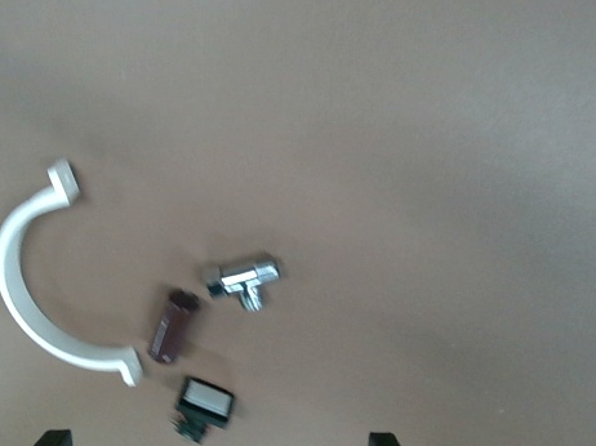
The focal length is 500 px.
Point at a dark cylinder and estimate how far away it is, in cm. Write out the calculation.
Position in the image: (179, 307)
Edges: (157, 361), (188, 291)
Size in the image = sqrt((188 - 157)**2 + (361 - 291)**2) = 77 px
Real size ~ 6.7 cm
Distance from the camera = focal length * real size / size in the image = 500 * 6.7 / 77 = 43.5 cm
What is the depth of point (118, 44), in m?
0.354
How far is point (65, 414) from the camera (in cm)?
50.3
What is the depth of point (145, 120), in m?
0.375
